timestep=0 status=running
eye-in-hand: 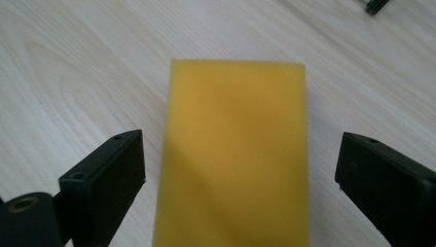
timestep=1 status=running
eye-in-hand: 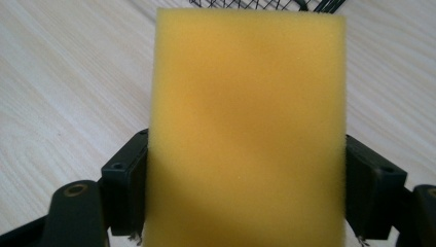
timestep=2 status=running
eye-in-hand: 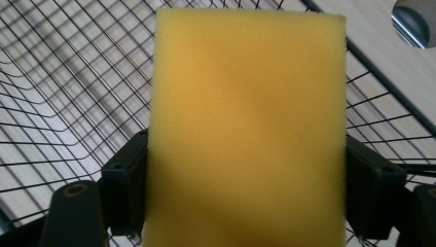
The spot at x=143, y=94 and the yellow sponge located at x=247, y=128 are 11.8cm apart.
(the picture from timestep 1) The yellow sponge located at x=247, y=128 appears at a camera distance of 7.2cm.
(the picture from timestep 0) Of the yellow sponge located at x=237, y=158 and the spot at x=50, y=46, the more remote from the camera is the spot at x=50, y=46.
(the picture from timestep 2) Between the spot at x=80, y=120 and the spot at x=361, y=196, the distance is 17.6cm.
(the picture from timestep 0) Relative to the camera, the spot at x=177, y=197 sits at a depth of 9.9cm.
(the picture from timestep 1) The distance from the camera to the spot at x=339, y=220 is 7.5cm.
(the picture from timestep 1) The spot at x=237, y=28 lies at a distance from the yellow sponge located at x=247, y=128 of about 3.2cm.
